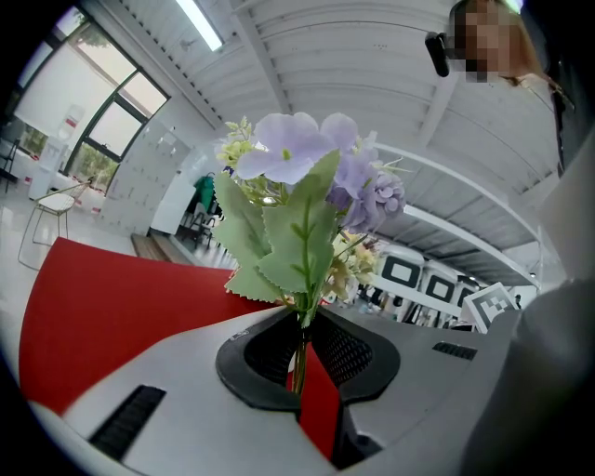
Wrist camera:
Question: Depth of pixel (266, 168) from the viewer?
a: 3.5 inches
b: 2.1 inches
c: 5.7 inches
d: 9.4 inches
Answer: a

Question: Depth of pixel (184, 169) from the viewer?
a: 330.5 inches
b: 656.4 inches
c: 166.4 inches
d: 83.7 inches
Answer: d

Question: Depth of pixel (187, 286) from the viewer?
a: 21.9 inches
b: 12.5 inches
Answer: b

Question: Depth of pixel (355, 329) from the viewer?
a: 7.2 inches
b: 2.6 inches
c: 1.6 inches
d: 4.3 inches
Answer: b

Question: Depth of pixel (264, 191) from the viewer?
a: 3.8 inches
b: 2.1 inches
Answer: a

